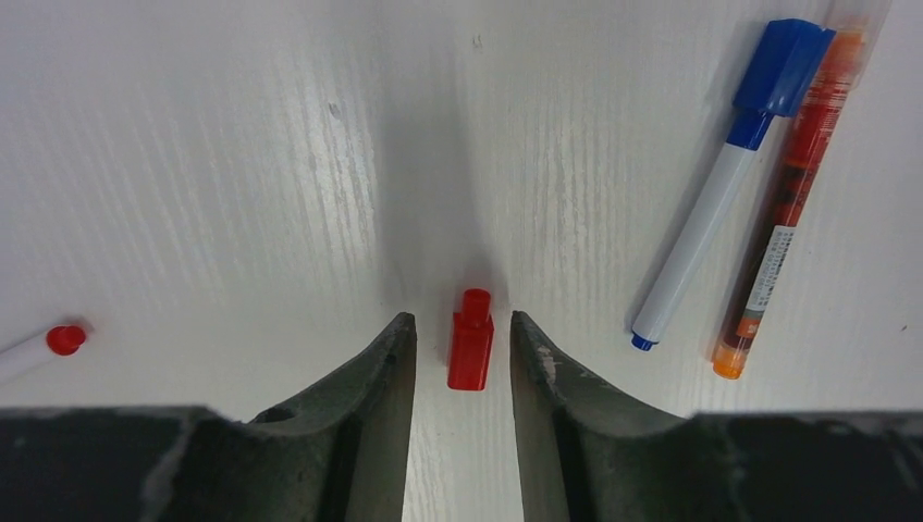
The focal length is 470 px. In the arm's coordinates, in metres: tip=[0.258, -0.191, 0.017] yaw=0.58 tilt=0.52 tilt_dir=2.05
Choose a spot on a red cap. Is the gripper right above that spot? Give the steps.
Red cap: pixel (472, 323)
Spot straight below the gripper: (462, 319)
Error right in the picture: about 0.003 m
Error up in the picture: about -0.002 m
Picture right, in the arm's axes = (cos(yaw), sin(yaw)) = (cos(0.58), sin(0.58)) = (0.836, 0.548)
Picture up, in the arm's axes = (-sin(yaw), cos(yaw)) = (-0.548, 0.836)
Move = error right * picture right + error up * picture up = 0.003 * (0.836, 0.548) + (-0.002) * (-0.548, 0.836) = (0.004, 0.000) m
Goal = tip + move = (0.258, -0.191) + (0.004, 0.000) = (0.262, -0.191) m
Distance to move = sqrt(0.004^2 + 0.000^2) = 0.004 m
Lined up (within 0.02 m)? 0.004 < 0.02, so yes
